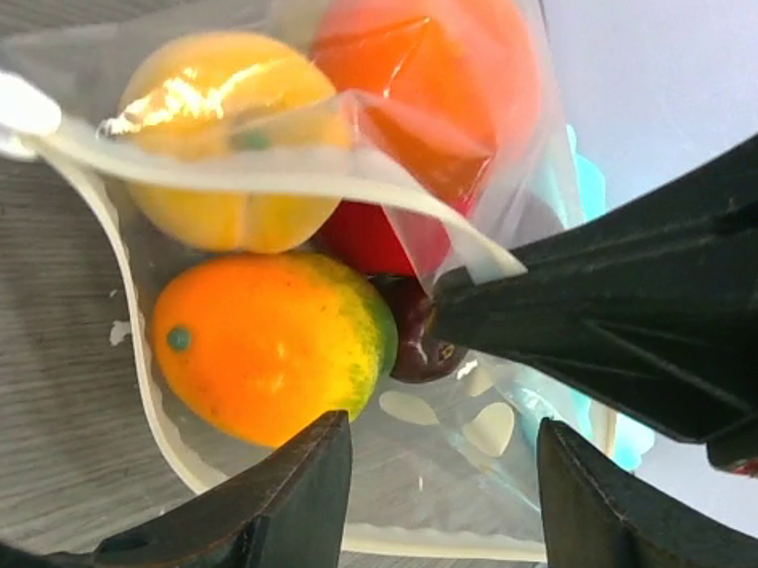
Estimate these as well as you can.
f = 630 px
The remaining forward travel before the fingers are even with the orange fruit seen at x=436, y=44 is 105 mm.
